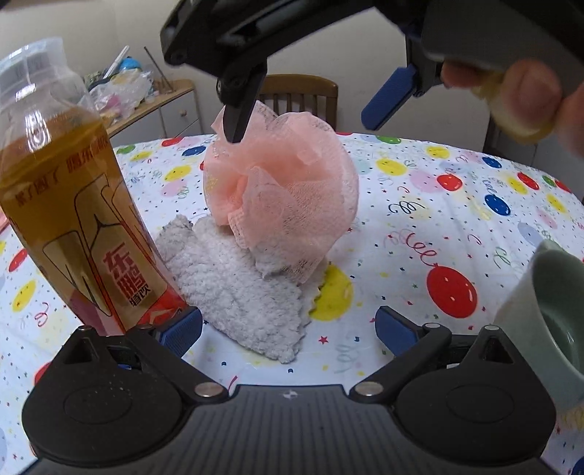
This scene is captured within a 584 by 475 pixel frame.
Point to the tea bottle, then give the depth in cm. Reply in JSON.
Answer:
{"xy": [73, 205], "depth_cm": 8.5}

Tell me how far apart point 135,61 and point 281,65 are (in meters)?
0.61

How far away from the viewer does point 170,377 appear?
0.06m

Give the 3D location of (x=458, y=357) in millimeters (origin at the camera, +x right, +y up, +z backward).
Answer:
(63, -42, -81)

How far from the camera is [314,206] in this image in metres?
0.19

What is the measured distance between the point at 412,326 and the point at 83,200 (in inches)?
5.79

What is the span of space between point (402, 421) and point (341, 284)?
0.15 m

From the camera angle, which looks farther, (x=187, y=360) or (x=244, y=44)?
(x=187, y=360)

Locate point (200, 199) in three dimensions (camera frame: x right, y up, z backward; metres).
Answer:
(-0.099, 0.050, -0.295)

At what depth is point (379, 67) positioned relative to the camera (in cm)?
85.1

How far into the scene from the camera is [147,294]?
13.6cm

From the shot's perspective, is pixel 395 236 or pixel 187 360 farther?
pixel 395 236

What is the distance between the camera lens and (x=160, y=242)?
0.611 ft

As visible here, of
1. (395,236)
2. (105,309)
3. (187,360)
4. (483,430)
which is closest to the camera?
(483,430)

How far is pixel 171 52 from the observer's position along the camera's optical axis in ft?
0.22

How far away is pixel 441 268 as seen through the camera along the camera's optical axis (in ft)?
0.66

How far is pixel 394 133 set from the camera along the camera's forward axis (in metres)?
1.02

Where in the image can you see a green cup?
[546,314]

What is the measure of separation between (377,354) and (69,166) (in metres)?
0.19

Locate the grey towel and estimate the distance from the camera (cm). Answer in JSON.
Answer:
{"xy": [237, 292], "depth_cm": 18.0}
